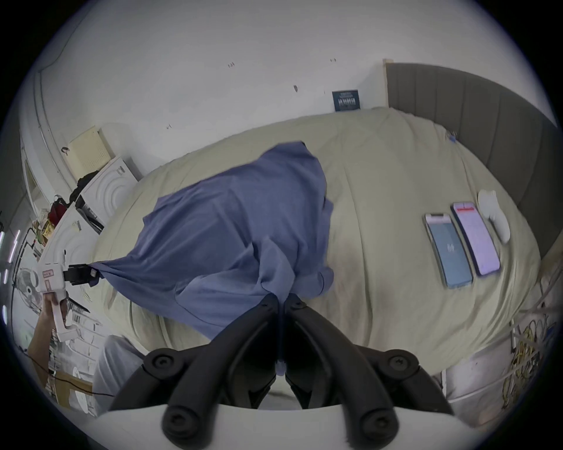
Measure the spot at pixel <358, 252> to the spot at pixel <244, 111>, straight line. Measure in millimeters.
1117 mm
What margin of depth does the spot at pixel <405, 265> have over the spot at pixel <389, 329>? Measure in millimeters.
46 mm
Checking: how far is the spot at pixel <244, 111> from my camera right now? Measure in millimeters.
929 mm
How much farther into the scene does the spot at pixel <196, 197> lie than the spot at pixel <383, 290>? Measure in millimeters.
243 mm
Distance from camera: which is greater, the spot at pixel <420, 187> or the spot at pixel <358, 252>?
the spot at pixel <420, 187>
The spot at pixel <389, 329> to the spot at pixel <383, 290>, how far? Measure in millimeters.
57 mm
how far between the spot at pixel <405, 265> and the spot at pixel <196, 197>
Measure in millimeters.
514 mm
